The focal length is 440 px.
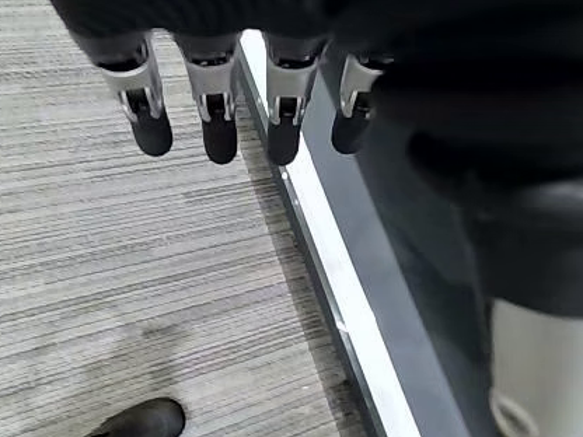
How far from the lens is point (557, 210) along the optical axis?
4.9 cm

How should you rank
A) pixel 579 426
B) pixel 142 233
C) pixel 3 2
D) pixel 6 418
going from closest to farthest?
pixel 579 426 → pixel 6 418 → pixel 142 233 → pixel 3 2

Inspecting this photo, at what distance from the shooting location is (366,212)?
598 mm

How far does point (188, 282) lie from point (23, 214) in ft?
0.813

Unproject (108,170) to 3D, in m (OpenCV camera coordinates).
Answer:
(-0.281, -0.074, 0.674)

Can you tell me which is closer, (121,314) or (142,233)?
(121,314)

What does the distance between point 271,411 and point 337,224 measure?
11.14 inches

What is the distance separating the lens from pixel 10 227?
0.600 meters

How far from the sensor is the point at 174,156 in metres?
0.715

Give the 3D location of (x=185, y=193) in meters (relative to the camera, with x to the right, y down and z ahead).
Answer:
(-0.169, -0.038, 0.696)

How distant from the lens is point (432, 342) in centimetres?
55.3

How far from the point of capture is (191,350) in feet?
1.984

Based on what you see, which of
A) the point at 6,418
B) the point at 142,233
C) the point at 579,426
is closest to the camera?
the point at 579,426

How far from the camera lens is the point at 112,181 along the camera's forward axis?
0.669m

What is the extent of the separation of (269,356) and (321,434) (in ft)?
0.441

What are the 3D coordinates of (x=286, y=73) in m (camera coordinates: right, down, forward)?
(-0.002, -0.045, 0.139)

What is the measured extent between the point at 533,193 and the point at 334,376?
2.136 feet

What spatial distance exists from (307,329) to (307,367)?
5.7cm

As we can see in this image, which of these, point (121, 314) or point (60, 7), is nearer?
point (60, 7)

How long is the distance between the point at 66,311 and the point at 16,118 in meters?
0.308

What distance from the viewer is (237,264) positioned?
0.676m

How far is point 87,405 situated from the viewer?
1.777ft

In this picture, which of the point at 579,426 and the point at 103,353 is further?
the point at 103,353
